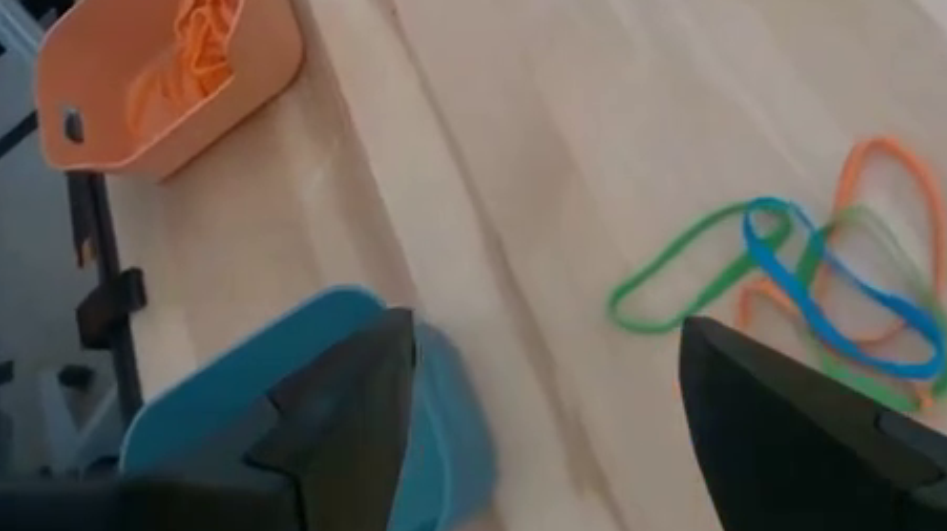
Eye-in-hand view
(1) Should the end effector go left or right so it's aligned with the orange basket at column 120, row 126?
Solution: Pretty sure it's left.
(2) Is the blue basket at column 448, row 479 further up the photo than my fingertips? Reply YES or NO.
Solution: NO.
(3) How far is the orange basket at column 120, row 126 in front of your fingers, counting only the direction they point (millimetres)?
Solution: About 321 mm along the axis.
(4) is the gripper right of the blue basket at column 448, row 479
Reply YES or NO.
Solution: YES
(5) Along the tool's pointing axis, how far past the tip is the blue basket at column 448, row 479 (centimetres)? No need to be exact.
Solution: Estimated 9 cm.
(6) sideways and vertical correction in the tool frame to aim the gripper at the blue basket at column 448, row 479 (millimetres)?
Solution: It's 24 mm left and 105 mm down in the gripper's frame.
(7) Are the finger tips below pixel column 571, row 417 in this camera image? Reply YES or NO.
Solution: NO.
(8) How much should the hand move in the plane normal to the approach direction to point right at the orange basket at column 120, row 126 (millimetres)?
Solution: Shift 242 mm left and 36 mm down.
